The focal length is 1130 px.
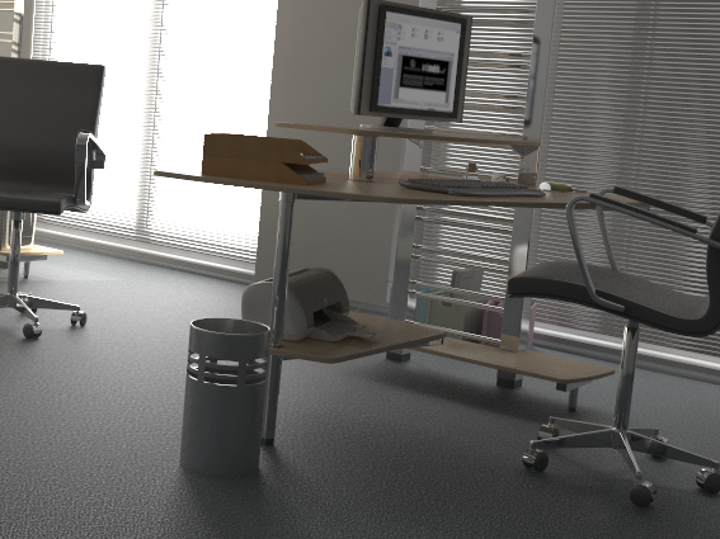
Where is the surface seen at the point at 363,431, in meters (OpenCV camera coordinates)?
(0.01, 0.48, 3.39)

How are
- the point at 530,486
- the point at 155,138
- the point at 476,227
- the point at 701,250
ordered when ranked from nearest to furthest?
the point at 530,486 → the point at 476,227 → the point at 701,250 → the point at 155,138

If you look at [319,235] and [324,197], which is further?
[319,235]

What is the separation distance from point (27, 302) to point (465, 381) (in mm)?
1715

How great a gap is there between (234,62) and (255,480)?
11.3 feet

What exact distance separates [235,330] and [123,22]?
397cm

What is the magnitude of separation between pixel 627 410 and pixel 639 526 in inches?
18.3

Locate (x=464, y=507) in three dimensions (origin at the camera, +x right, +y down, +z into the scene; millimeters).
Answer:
(252, 584, 2829)

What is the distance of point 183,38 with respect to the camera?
623 cm

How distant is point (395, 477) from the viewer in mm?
3003

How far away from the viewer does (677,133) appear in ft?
15.4

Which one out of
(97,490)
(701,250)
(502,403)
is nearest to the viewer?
(97,490)

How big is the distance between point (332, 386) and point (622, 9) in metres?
2.09

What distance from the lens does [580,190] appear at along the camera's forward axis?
12.9 ft

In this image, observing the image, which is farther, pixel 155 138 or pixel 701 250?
pixel 155 138

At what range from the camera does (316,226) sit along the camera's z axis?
5.59 metres

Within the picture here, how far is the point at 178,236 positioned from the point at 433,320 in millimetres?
1911

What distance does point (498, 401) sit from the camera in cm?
393

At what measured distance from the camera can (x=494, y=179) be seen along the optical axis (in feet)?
13.2

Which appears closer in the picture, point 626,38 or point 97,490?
point 97,490

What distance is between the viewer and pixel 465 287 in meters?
4.86

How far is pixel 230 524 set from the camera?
8.35 ft

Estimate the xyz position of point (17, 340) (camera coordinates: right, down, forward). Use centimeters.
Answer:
(-126, 26, 407)
